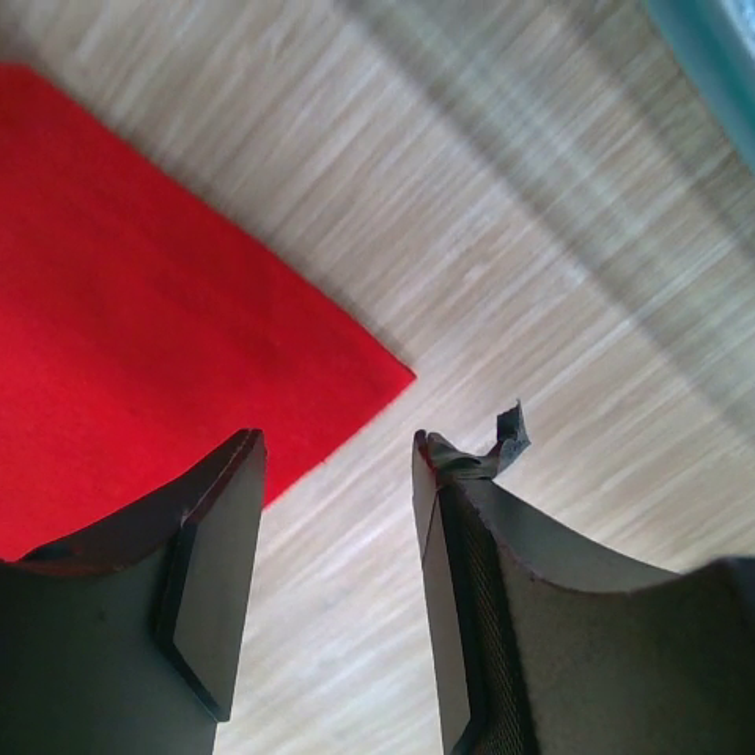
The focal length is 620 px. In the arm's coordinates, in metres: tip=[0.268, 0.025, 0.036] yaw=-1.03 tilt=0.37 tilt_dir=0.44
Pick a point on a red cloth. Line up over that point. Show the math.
Red cloth: at (65, 329)
Where the gripper would land: (335, 394)
Gap right in the picture ≈ -0.070 m
Gap up in the picture ≈ 0.022 m
Picture right, in the arm's axes = (cos(yaw), sin(yaw)) = (cos(-1.03), sin(-1.03)) = (0.515, -0.857)
Picture up, in the arm's axes = (-sin(yaw), cos(yaw)) = (0.857, 0.515)
Move = gap right × picture right + gap up × picture up = -0.070 × (0.515, -0.857) + 0.022 × (0.857, 0.515) = (-0.017, 0.071) m
Target = tip + move = (0.268, 0.025) + (-0.017, 0.071) = (0.251, 0.096) m
Distance to move = √((-0.017)² + 0.071²) = 0.073 m
Lined up before the move (within 0.02 m)? 0.073 ≥ 0.02, so no
